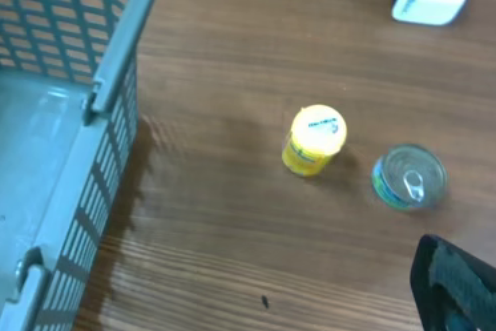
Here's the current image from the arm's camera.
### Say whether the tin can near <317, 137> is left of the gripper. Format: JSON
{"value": false}

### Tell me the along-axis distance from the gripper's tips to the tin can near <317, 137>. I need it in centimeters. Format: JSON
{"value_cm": 32.7}

